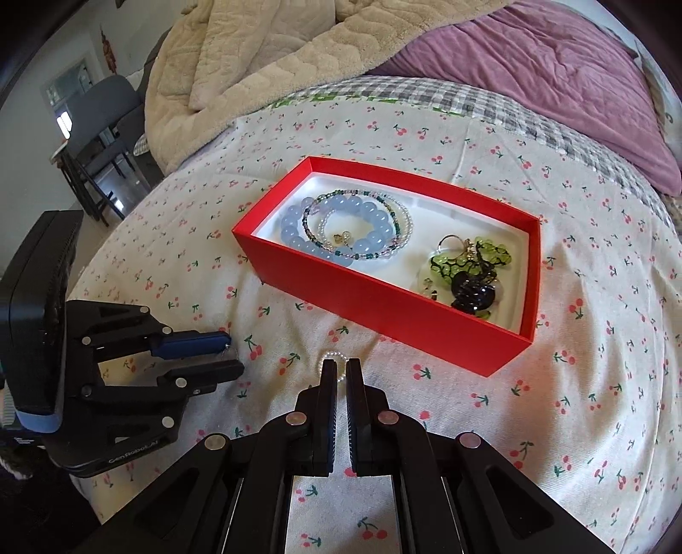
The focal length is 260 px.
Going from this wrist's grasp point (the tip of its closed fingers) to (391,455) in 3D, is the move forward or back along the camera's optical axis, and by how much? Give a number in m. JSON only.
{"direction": "back", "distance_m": 0.063}

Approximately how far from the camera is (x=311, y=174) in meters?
0.194

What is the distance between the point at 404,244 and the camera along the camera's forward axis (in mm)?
154

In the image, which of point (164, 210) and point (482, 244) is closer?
point (482, 244)

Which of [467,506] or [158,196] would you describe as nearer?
[467,506]

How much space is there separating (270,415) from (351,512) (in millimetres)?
76

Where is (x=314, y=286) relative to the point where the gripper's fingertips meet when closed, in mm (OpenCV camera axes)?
(-17, -44, 24)

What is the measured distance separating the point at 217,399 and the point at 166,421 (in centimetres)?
5.1

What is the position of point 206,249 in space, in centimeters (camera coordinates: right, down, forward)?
(-12.7, -4.8, 22.1)

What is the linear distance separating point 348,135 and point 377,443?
0.341 metres

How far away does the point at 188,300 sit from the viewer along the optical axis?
0.193m

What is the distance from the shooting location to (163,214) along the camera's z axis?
1.008 ft

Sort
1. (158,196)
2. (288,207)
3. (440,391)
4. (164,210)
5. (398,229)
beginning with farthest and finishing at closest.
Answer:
1. (158,196)
2. (164,210)
3. (288,207)
4. (398,229)
5. (440,391)

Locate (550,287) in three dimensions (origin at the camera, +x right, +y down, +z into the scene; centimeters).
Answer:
(16.0, -0.9, 15.5)

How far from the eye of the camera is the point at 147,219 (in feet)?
1.021

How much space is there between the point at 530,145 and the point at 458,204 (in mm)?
199

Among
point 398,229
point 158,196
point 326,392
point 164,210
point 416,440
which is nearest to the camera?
point 416,440

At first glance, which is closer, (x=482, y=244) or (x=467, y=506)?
(x=467, y=506)

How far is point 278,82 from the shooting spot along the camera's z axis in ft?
1.266

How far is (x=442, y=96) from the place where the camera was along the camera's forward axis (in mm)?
275

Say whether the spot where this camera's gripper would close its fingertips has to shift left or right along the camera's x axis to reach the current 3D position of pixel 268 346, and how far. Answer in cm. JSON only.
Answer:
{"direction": "left", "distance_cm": 5.0}

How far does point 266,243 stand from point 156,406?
11.1 centimetres

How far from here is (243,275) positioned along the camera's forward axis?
0.196 metres

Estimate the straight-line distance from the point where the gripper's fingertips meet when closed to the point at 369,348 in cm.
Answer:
3.3

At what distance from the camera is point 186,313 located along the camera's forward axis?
0.186 meters

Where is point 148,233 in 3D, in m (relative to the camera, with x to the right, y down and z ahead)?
(-0.275, -0.094, 0.290)

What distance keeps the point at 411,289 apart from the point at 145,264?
11.11 inches
